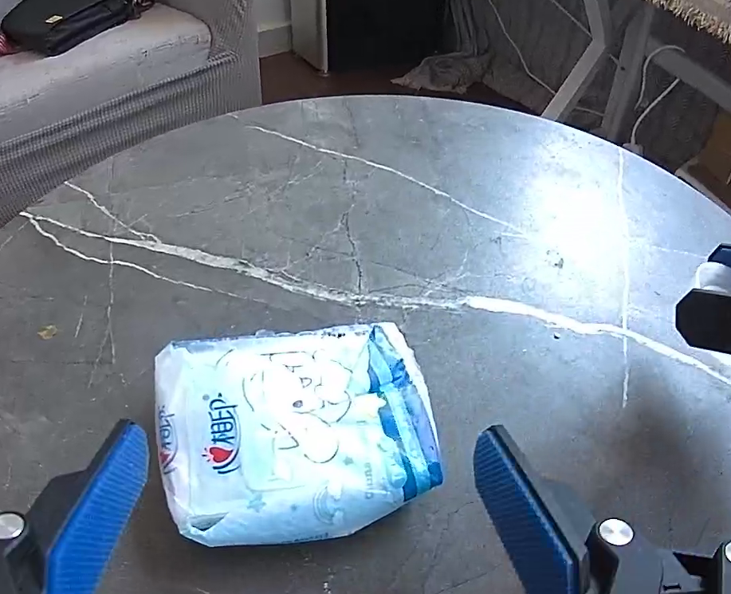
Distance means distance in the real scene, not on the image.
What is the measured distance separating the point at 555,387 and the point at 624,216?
11.5cm

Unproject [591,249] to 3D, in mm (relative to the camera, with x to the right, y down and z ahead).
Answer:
(103, -21, 205)

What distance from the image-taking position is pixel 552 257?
0.200 metres

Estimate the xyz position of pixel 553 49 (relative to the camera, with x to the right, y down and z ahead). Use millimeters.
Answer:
(552, -694, 1193)

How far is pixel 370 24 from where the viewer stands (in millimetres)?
1324

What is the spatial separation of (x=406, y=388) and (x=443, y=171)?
0.136 m

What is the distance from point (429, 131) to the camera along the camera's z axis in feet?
0.846

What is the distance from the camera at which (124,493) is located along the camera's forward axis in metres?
0.093

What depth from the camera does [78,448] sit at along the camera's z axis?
0.134 m

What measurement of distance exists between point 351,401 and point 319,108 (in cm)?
19.8

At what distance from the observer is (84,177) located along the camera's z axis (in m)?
0.224

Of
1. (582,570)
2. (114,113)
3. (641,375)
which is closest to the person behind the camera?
(582,570)

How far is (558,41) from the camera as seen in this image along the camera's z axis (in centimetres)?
116.6

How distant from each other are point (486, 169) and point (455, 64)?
136.8cm

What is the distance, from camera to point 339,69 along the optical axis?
140.2cm

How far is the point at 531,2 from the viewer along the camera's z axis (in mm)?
1175

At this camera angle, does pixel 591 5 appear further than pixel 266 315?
Yes

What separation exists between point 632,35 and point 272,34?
1122mm

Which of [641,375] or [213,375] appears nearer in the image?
[213,375]

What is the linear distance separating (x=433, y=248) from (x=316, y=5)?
1.336 meters

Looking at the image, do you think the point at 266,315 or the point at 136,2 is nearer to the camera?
the point at 266,315

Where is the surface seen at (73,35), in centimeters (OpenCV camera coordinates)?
(-56.8, -53.2, 75.1)

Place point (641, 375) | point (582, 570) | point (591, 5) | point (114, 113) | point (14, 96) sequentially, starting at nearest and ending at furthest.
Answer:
1. point (582, 570)
2. point (641, 375)
3. point (14, 96)
4. point (114, 113)
5. point (591, 5)
